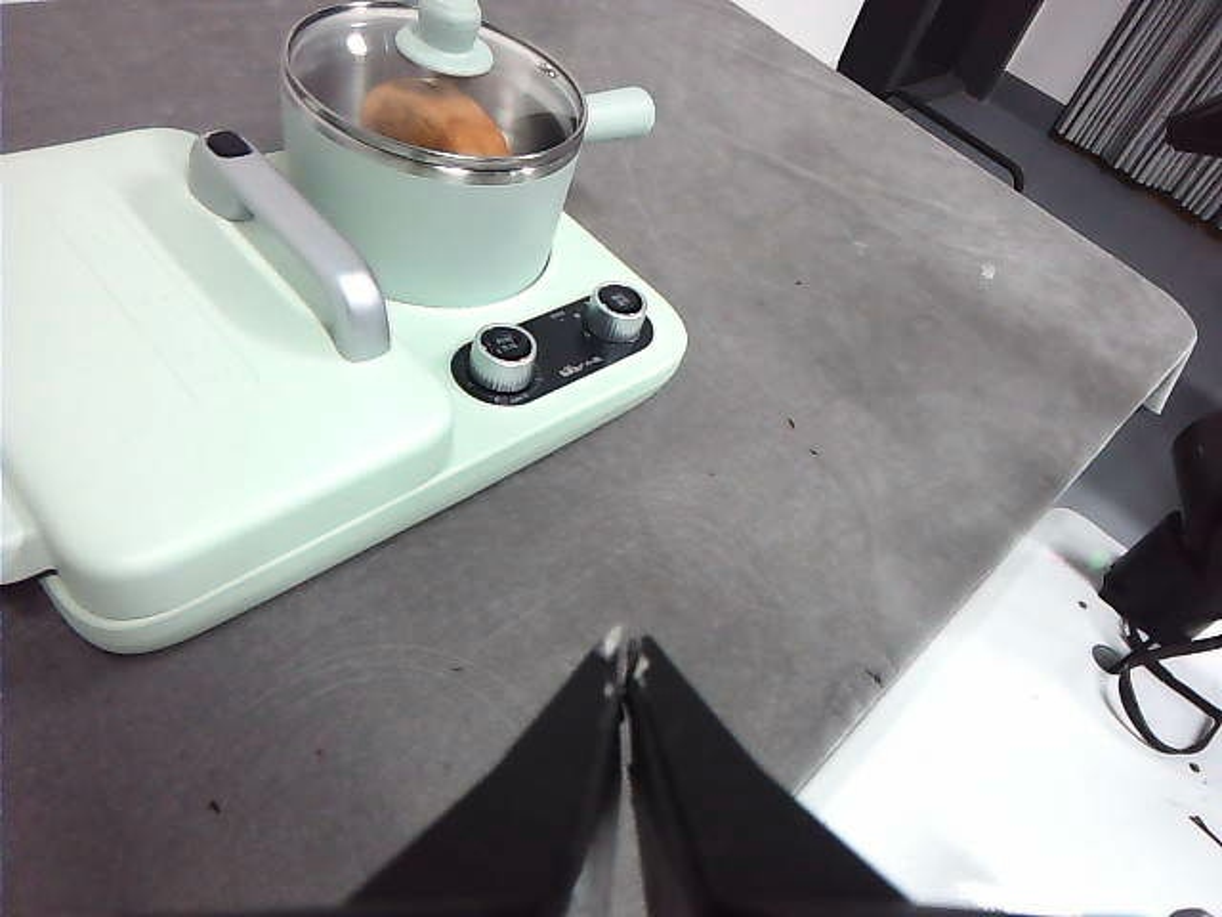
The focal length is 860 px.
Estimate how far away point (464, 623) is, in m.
0.42
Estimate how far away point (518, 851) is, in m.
0.07
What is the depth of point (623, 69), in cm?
85.6
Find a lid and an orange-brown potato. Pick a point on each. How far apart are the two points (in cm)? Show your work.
Lid: pixel (375, 67), depth ≈ 47.6 cm
Orange-brown potato: pixel (422, 113), depth ≈ 44.0 cm
Offset across the image ≈ 5.2 cm
Depth offset = 47.6 - 44.0 = 3.6 cm
Total distance = √(offset across the image² + depth offset²) = √(5.2² + 3.6²) = 6.3 cm
